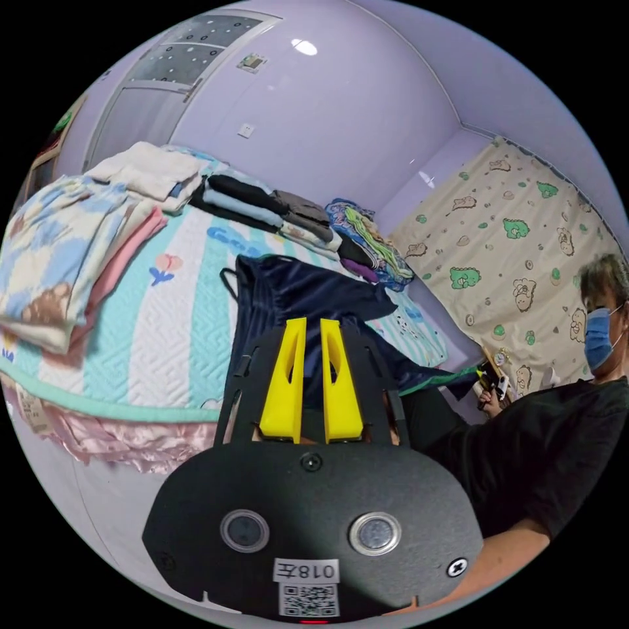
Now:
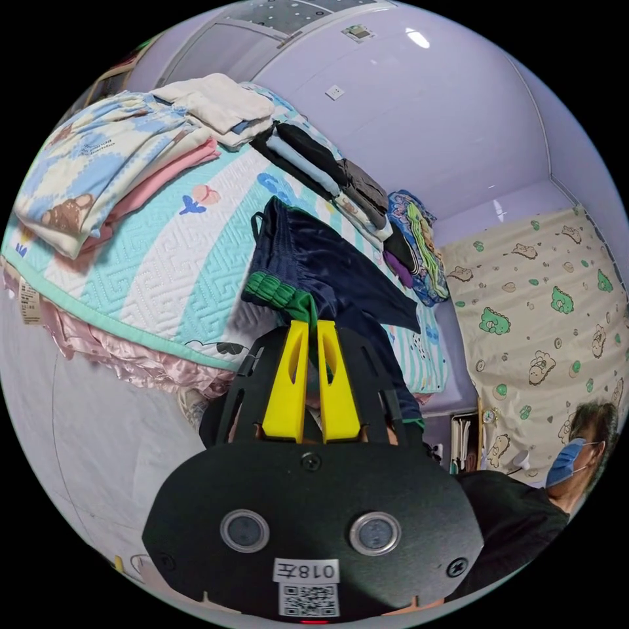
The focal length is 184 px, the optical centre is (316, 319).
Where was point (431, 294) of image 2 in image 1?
[397, 279]
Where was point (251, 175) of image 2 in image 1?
[201, 232]
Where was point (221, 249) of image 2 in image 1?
[200, 307]
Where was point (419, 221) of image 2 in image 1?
[360, 220]
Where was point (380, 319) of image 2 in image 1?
[363, 318]
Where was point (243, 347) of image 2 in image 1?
hidden
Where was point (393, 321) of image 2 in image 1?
[375, 316]
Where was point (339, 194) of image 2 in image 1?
[283, 224]
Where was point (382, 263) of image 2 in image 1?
[343, 270]
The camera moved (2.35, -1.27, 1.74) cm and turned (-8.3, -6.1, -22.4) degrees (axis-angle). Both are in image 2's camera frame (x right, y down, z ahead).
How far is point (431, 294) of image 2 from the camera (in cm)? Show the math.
In image 1: (397, 279)
Lens distortion: too large to triangulate
Depth: about 147.9 cm
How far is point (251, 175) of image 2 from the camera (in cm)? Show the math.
In image 1: (201, 232)
Lens distortion: too large to triangulate
Depth: about 41.4 cm
